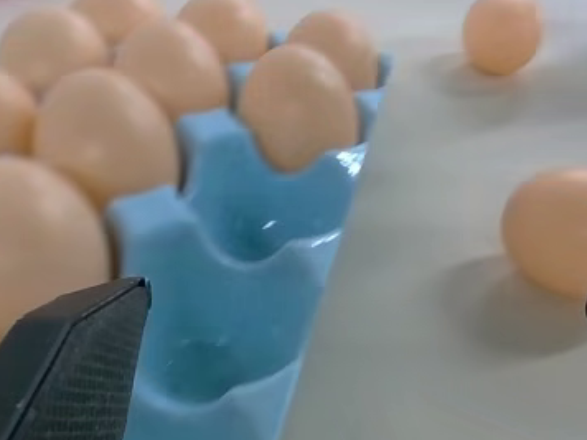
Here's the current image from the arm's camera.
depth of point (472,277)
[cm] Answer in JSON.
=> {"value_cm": 20.2}
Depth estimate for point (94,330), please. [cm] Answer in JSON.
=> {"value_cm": 7.9}
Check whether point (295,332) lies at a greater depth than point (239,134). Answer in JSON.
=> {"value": false}
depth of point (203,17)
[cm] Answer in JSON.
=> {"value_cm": 27.3}
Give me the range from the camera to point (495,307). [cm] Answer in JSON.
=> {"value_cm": 19.1}
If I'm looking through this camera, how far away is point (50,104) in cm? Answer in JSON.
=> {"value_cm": 17.8}
